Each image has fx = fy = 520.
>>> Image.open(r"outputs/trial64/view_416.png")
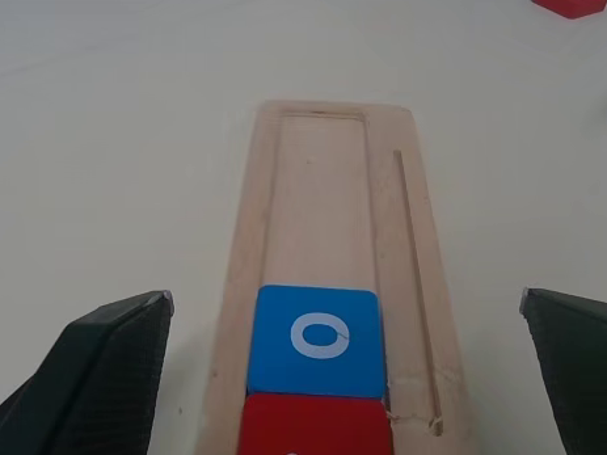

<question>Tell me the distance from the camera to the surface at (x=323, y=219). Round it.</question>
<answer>6 inches.</answer>
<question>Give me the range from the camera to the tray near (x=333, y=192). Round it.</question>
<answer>7 inches.</answer>
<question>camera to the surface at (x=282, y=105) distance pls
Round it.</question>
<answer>8 inches.</answer>
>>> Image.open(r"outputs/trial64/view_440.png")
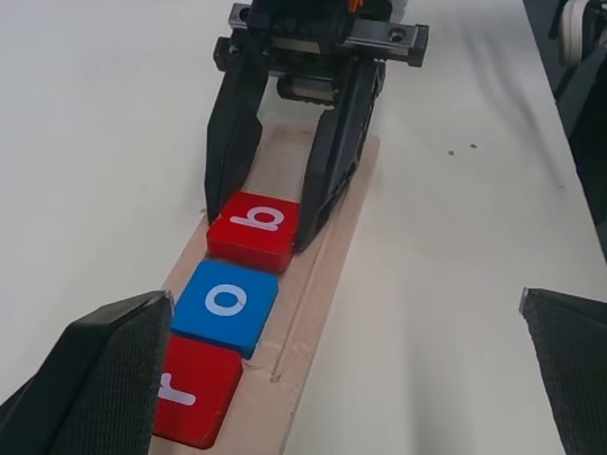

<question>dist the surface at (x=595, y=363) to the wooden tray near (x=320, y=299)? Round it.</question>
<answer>4 inches.</answer>
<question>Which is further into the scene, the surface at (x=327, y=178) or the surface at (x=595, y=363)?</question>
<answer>The surface at (x=327, y=178).</answer>
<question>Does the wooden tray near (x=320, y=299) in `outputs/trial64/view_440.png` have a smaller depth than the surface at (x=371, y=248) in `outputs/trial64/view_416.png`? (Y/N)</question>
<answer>N.</answer>
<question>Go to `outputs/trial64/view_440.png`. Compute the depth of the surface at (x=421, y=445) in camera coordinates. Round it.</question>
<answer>6 inches.</answer>
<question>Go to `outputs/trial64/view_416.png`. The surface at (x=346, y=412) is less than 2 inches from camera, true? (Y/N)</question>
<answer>N.</answer>
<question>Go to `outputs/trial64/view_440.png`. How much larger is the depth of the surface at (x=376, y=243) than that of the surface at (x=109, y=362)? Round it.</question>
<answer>5 inches.</answer>
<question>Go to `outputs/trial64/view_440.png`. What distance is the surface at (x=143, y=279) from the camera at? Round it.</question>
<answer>8 inches.</answer>
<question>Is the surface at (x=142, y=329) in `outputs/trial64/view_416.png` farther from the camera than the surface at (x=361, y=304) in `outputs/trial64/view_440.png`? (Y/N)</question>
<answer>N.</answer>
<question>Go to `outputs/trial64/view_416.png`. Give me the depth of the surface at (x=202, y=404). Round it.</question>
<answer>5 inches.</answer>
